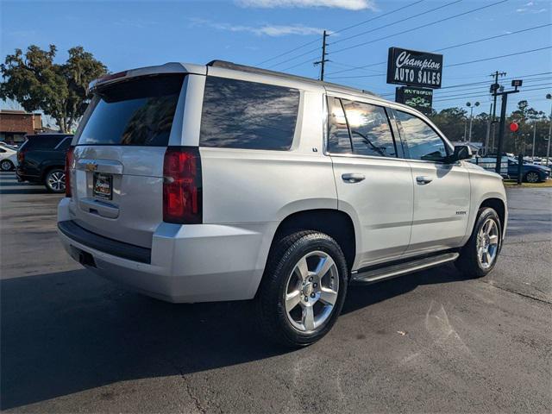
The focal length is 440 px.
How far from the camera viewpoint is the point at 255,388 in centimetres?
282

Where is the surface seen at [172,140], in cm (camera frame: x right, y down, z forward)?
(-67, -43, 284)

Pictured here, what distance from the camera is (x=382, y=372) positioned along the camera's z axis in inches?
121

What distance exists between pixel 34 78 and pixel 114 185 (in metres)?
45.7

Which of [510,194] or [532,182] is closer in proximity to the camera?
[510,194]

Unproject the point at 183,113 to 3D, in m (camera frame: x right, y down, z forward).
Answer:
(-0.61, -0.61, 2.89)

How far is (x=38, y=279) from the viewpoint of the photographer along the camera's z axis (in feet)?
16.2

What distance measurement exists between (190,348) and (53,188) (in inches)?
479

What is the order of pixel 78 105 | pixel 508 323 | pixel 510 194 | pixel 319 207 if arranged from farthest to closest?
pixel 78 105 > pixel 510 194 > pixel 508 323 > pixel 319 207

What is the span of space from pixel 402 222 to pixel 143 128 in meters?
2.44

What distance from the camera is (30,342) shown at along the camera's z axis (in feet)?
11.1

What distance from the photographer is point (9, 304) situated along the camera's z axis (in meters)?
4.15

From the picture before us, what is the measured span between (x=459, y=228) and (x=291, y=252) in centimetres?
257

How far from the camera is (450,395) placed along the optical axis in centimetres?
282

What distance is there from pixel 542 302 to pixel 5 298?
5.40 meters

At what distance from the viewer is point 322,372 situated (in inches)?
121

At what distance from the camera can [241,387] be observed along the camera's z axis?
283cm

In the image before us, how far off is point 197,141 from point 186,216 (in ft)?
1.63

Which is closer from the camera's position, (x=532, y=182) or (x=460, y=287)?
(x=460, y=287)

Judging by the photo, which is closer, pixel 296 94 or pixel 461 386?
pixel 461 386

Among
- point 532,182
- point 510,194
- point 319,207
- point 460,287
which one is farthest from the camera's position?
point 532,182

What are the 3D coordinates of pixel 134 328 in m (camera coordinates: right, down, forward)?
(-1.18, 1.01, 3.69)

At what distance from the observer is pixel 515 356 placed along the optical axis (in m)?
3.39
